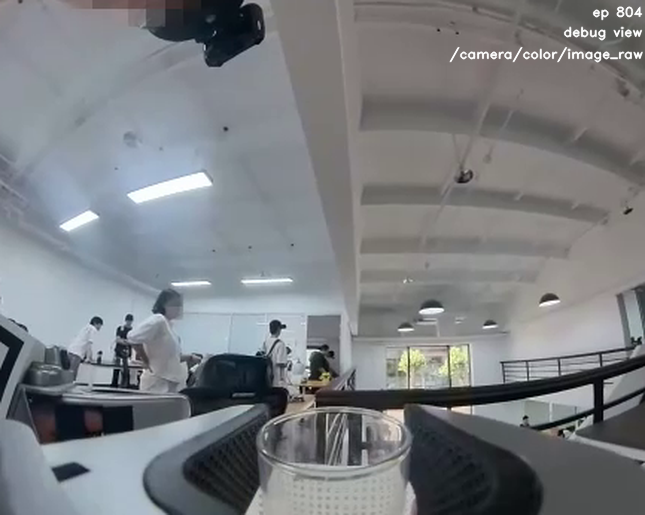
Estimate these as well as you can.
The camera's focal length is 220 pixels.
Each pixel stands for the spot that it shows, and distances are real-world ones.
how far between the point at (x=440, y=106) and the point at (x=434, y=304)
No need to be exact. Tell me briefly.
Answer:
Around 3.3 metres.
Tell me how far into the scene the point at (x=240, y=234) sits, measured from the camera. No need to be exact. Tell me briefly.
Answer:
Roughly 4.8 metres.
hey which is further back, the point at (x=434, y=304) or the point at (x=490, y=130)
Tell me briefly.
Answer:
Farther: the point at (x=434, y=304)
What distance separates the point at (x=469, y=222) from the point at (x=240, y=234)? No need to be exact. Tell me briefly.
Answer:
Close to 4.7 metres.
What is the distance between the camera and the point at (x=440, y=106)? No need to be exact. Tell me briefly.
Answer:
It's about 2.1 metres away.
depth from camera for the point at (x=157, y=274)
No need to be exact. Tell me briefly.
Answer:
5.9 metres, roughly.
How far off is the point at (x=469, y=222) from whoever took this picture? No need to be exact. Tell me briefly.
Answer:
3.9 metres from the camera.
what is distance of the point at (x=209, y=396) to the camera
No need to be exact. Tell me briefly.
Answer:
About 0.7 metres from the camera.
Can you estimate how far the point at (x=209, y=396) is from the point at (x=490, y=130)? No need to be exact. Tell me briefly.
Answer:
They're about 3.4 metres apart.
